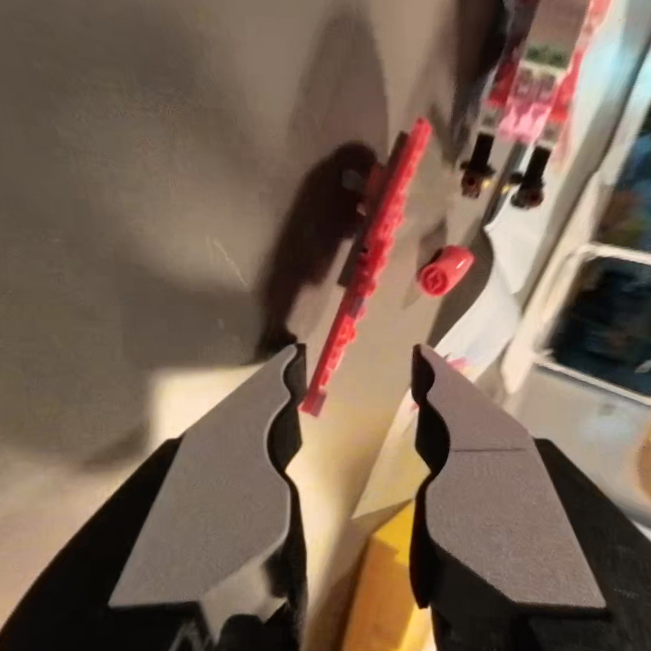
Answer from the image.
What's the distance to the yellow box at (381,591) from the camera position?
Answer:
Estimated at 0.274 metres.
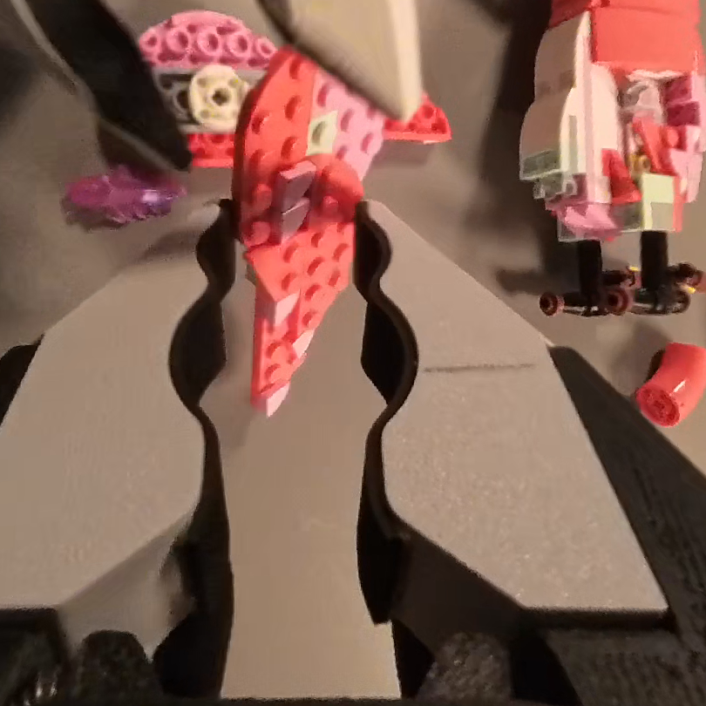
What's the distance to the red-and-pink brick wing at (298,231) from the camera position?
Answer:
Estimated at 0.137 metres.
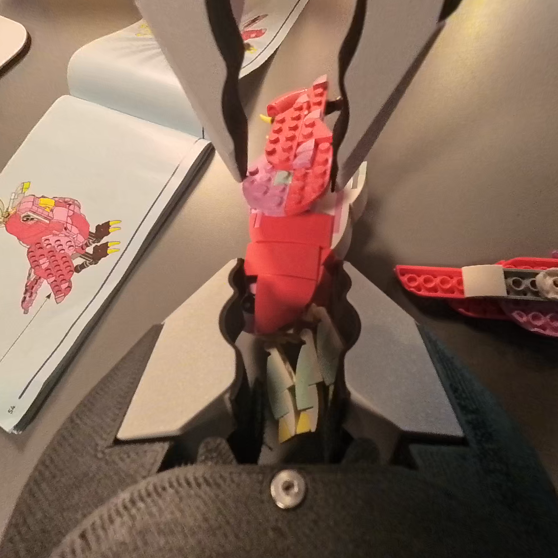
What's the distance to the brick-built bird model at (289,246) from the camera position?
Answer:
Estimated at 0.129 metres.
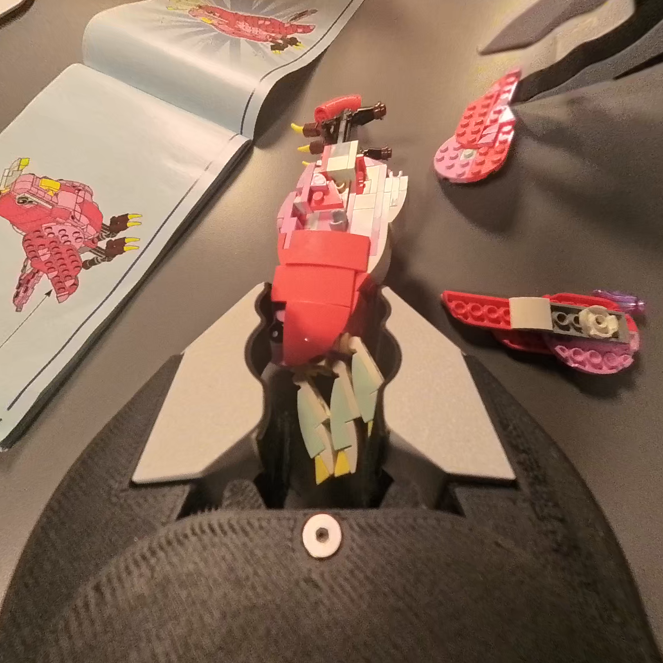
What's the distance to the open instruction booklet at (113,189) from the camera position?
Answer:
Estimated at 0.170 metres.
